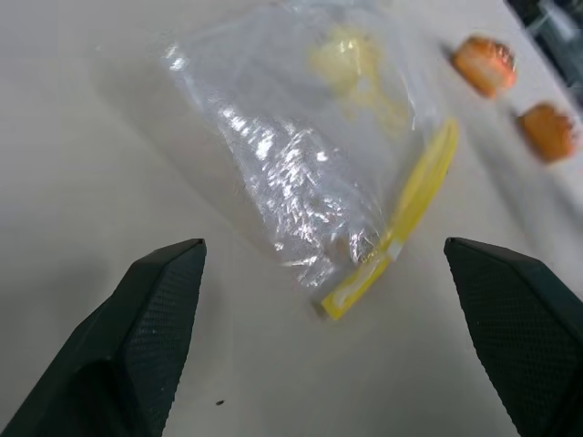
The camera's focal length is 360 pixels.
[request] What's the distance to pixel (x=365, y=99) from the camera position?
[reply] approximately 244 mm
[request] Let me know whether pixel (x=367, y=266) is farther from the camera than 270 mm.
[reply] no
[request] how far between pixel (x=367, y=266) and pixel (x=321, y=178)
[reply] approximately 49 mm
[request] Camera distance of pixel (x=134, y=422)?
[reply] approximately 62 mm
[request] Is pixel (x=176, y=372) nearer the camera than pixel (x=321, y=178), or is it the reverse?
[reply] pixel (x=176, y=372)
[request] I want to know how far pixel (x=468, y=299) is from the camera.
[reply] approximately 90 mm
